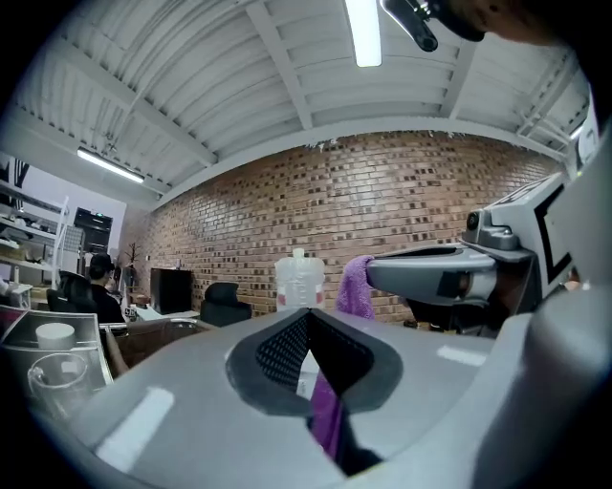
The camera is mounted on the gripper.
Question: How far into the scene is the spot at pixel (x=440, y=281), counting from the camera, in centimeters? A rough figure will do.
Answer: Measured from the camera, the spot at pixel (x=440, y=281) is 7 cm away.

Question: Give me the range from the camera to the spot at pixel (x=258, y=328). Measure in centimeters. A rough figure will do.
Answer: The depth of the spot at pixel (x=258, y=328) is 7 cm.

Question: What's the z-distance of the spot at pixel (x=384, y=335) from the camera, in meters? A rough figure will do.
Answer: The spot at pixel (x=384, y=335) appears at a camera distance of 0.06 m.

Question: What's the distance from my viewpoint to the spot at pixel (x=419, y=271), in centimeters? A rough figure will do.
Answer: The spot at pixel (x=419, y=271) is at a depth of 8 cm.

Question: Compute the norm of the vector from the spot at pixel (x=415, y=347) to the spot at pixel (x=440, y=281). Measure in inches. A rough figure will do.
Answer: The 3D distance between the spot at pixel (x=415, y=347) and the spot at pixel (x=440, y=281) comes to 2 in.

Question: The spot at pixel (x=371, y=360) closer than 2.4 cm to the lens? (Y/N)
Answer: N

